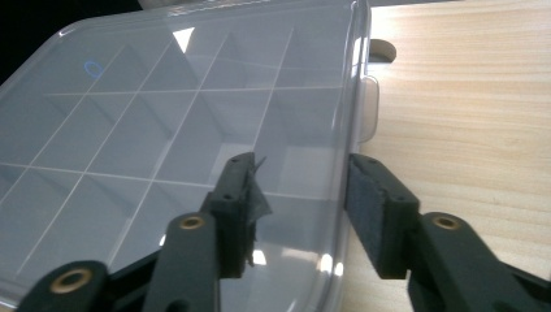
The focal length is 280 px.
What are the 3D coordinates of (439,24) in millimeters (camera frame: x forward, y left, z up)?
(276, -163, 130)

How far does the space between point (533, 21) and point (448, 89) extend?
0.348ft

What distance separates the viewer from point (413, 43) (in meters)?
0.27

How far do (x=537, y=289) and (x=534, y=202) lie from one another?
15.6 cm

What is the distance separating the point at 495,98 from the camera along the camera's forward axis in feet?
0.72

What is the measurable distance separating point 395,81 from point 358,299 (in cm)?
18.4

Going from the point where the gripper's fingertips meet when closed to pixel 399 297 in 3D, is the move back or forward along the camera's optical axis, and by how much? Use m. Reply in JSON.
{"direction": "forward", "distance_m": 0.054}

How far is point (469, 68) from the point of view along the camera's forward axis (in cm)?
24.0

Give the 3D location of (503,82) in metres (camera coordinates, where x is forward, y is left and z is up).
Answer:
(0.224, -0.183, 0.059)

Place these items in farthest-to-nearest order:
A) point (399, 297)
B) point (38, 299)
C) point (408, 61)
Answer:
point (408, 61) > point (399, 297) > point (38, 299)

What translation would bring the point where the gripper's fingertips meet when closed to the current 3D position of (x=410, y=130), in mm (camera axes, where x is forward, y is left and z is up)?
(111, -98, 26)

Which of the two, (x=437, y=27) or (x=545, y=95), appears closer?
(x=545, y=95)

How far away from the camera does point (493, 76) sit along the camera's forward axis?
0.755 feet

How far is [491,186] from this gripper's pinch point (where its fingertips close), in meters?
0.15

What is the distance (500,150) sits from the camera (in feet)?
0.65

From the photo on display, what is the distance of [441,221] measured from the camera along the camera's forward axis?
7.0cm

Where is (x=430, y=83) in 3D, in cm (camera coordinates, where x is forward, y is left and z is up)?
(24.2, -13.4, 6.2)

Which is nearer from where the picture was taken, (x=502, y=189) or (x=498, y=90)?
(x=502, y=189)

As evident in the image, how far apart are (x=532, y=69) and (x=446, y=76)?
0.198 ft

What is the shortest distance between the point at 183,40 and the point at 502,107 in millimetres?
266

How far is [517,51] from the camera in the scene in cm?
23.7

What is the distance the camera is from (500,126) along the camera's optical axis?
8.10 inches

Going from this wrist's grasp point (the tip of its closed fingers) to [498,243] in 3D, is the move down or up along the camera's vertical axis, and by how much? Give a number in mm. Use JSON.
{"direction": "down", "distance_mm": 46}

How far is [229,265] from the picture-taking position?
7.6cm

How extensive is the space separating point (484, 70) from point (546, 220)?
5.08 inches

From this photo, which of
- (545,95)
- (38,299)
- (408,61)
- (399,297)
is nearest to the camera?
(38,299)

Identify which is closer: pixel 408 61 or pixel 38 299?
pixel 38 299
